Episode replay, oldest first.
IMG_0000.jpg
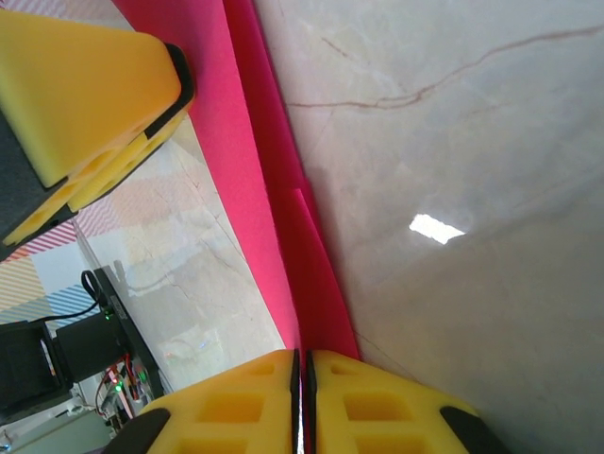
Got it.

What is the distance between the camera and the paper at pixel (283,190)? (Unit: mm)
80 millimeters.
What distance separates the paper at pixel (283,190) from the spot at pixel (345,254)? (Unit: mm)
19 millimeters.
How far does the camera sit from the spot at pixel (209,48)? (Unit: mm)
86 millimeters.
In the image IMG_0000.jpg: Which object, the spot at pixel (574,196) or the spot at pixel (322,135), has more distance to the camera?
The spot at pixel (322,135).
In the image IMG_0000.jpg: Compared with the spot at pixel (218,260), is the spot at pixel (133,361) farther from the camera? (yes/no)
Yes.
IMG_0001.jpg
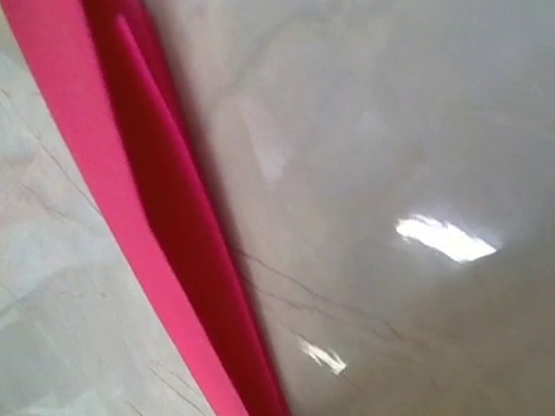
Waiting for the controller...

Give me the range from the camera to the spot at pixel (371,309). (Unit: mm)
71 millimeters.
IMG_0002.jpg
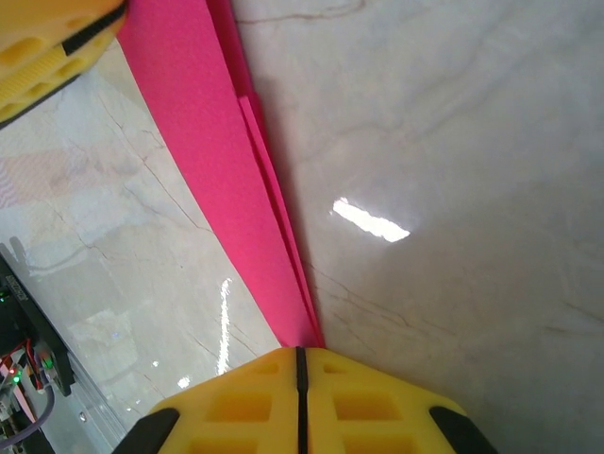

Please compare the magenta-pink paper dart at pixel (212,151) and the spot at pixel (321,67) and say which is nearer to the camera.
The spot at pixel (321,67).
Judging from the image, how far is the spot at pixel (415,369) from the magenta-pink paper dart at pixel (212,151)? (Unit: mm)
65 millimeters.
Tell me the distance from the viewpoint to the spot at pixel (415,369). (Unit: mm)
73 millimeters.
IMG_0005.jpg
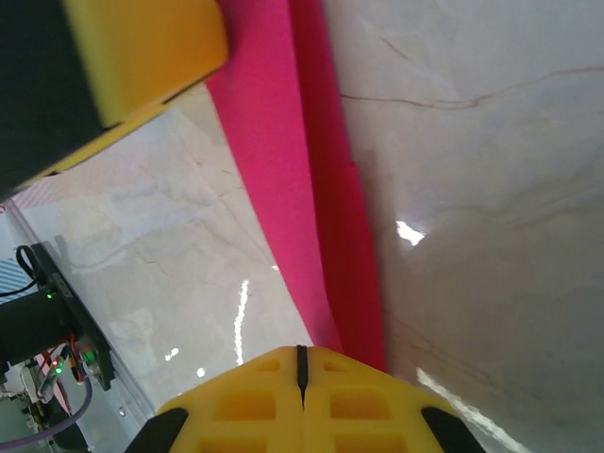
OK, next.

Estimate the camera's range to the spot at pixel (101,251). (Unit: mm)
256 millimeters.
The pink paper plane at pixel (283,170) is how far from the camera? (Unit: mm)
95 millimeters.
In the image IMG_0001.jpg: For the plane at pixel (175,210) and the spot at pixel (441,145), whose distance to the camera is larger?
The plane at pixel (175,210).
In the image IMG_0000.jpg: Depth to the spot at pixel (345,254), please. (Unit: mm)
77 millimeters.
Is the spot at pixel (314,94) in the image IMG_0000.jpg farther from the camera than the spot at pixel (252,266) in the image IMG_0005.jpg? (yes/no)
No.
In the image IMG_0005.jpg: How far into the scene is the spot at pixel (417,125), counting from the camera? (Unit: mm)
70 millimeters.
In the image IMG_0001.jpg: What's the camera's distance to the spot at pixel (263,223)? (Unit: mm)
81 millimeters.
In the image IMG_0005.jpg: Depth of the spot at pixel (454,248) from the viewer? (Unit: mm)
73 millimeters.
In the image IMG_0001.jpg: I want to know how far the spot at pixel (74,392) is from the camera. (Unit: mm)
171 millimeters.
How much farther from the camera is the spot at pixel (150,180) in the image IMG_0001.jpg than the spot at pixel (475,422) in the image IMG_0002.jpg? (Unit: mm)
23 millimeters.
